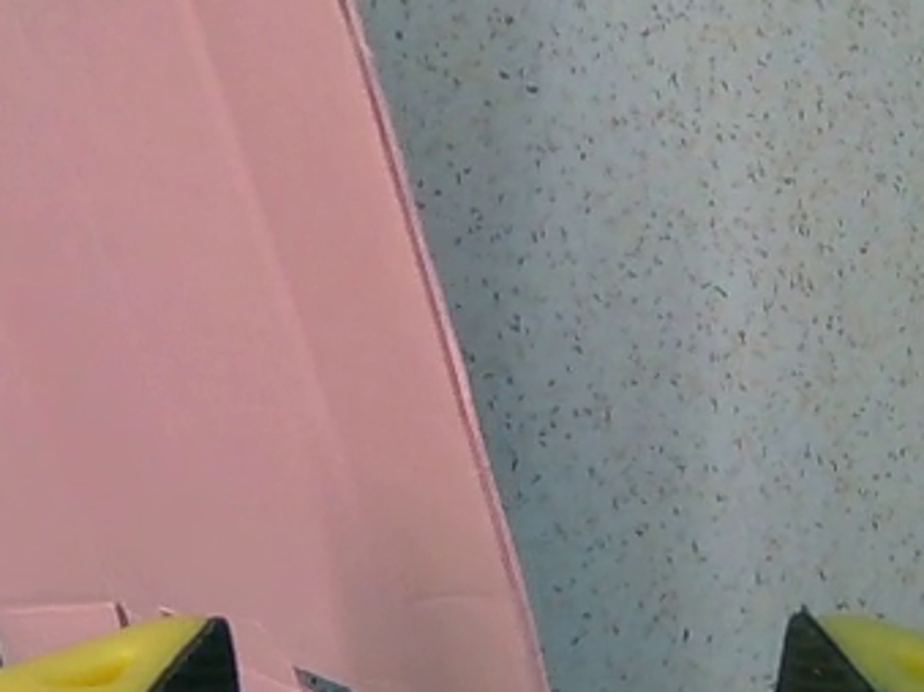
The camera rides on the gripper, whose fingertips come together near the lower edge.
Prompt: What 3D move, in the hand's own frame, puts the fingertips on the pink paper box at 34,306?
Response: left by 0.088 m / down by 0.021 m / forward by 0.107 m

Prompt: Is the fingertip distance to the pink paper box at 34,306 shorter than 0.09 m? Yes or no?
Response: no

